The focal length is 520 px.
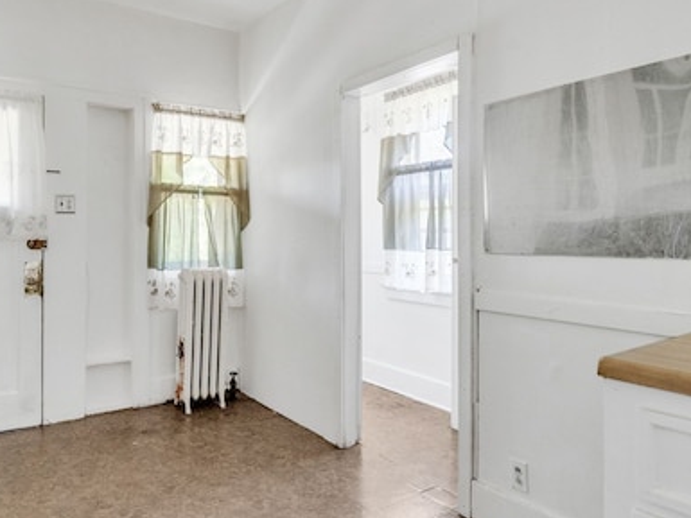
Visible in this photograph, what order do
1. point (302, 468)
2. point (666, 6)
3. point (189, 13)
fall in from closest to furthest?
point (666, 6) → point (302, 468) → point (189, 13)

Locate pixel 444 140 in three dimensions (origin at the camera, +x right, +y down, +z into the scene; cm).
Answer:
(66, -82, 366)

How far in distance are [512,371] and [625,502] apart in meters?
1.00

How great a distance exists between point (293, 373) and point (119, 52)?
248 cm

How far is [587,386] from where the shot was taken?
6.42ft

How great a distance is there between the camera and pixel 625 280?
184cm

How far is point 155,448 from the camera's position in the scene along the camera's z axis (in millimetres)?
2929

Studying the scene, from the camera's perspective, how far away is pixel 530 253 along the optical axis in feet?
6.87

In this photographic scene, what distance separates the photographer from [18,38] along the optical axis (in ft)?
9.86

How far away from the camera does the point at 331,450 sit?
3016 mm

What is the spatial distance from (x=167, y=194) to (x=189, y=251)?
44 cm

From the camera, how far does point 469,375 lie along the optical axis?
2338 millimetres

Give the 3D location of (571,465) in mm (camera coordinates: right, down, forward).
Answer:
(790, 728, 2013)

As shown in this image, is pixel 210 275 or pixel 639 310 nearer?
pixel 639 310

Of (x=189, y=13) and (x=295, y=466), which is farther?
(x=189, y=13)

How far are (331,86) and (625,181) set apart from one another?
1.78 m

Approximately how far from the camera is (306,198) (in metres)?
3.29

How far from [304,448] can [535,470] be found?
133 cm

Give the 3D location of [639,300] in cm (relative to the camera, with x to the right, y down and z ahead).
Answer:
(93, 13, 180)

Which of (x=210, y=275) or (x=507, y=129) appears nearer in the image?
(x=507, y=129)

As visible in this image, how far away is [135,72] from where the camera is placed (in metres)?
3.46

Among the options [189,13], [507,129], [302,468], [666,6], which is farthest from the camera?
[189,13]

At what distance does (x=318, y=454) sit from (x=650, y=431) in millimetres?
2086
